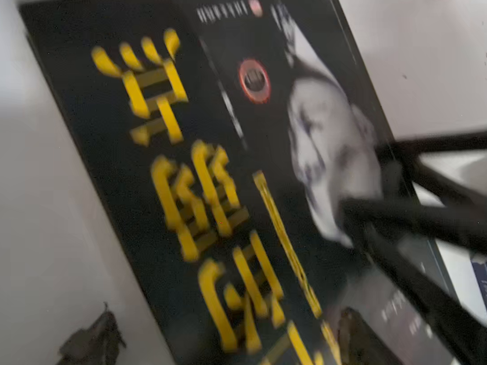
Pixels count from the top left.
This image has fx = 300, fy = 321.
how do i move the hand so it points straight at the cover at <209, 80>, left/right and up/down
(Unit: centimetres) Round it.
1 cm to the left; 6 cm up

How far ahead of your fingertips is the cover at <209, 80>, counting only the way the gripper faces? (Unit: centimetres) Round it.
7 cm

